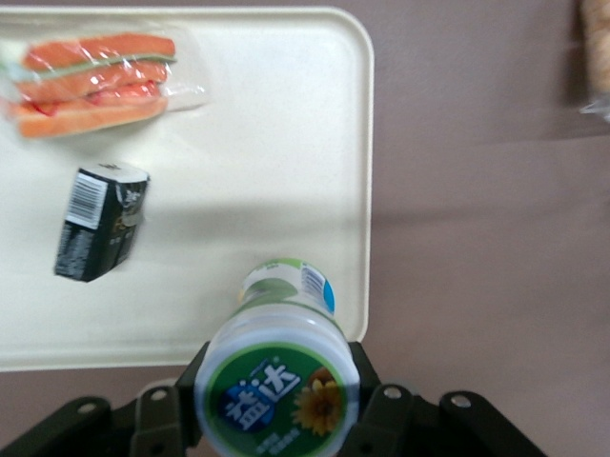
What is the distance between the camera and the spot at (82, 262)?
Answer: 23.8 centimeters
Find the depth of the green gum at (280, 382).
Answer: 11.3 centimeters
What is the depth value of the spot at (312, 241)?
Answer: 29.6 centimeters
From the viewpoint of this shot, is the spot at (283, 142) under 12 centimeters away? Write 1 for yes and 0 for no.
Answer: 0
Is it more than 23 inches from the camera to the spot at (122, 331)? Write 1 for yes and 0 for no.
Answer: 0
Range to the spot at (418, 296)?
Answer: 31.3 centimeters
